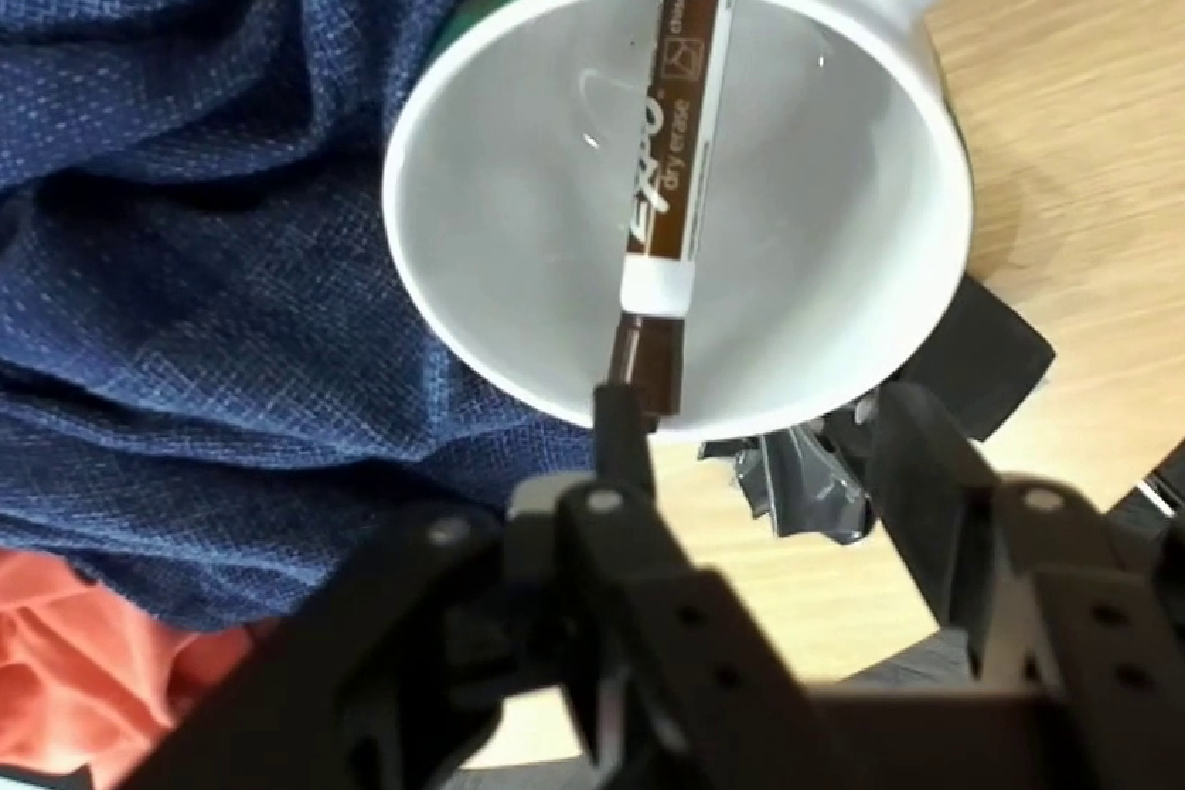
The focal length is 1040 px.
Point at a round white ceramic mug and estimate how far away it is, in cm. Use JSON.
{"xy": [838, 194], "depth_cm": 26.0}
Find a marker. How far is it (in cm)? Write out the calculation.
Pixel: (694, 10)
Edge pixels: (633, 202), (702, 211)
Span in the image = sqrt((702 - 633)^2 + (211 - 202)^2) = 70 px
True span ≈ 1.6 cm
Distance = focal length * true span / span in the image = 1040 * 1.6 / 70 = 23.8 cm
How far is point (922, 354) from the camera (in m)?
0.279
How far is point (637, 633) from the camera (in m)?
0.094
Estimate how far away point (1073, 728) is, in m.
0.083
